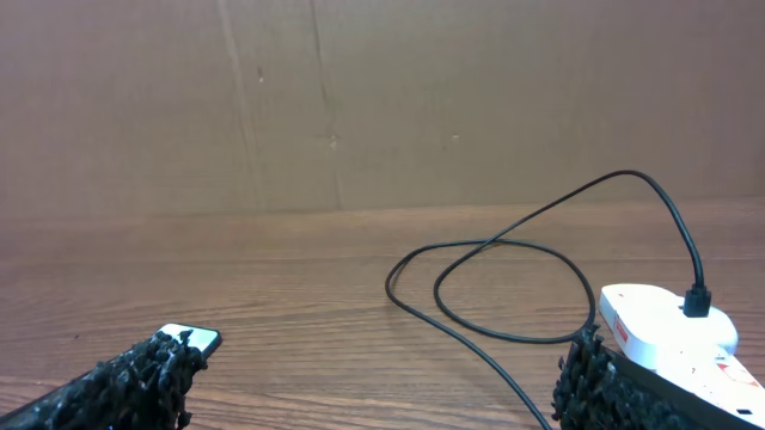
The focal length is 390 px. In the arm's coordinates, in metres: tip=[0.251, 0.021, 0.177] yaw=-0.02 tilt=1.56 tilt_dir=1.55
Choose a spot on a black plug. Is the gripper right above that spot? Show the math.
Black plug: at (697, 303)
Going straight down, the gripper lands: below the picture
Error right in the picture ≈ 0.209 m
Error up in the picture ≈ 0.144 m
Picture right, in the arm's axes = (cos(yaw), sin(yaw)) = (cos(-0.02), sin(-0.02)) = (1.000, -0.020)
Picture up, in the arm's axes = (-sin(yaw), cos(yaw)) = (0.020, 1.000)
Move = error right × picture right + error up × picture up = 0.209 × (1.000, -0.020) + 0.144 × (0.020, 1.000) = (0.212, 0.140) m
Target = tip + move = (0.251, 0.021) + (0.212, 0.140) = (0.463, 0.161) m
Length of the move = √(0.212² + 0.140²) = 0.254 m
Lined up (within 0.02 m)? 0.254 ≥ 0.02, so no
